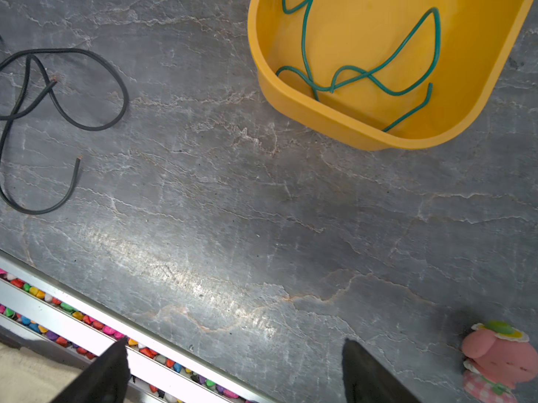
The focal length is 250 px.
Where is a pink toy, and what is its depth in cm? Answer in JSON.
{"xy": [502, 362], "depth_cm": 19.3}
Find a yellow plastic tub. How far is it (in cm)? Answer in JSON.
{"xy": [357, 31], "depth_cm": 22.0}
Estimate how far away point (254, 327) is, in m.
0.233
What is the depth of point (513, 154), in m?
0.222
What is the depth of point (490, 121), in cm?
22.2
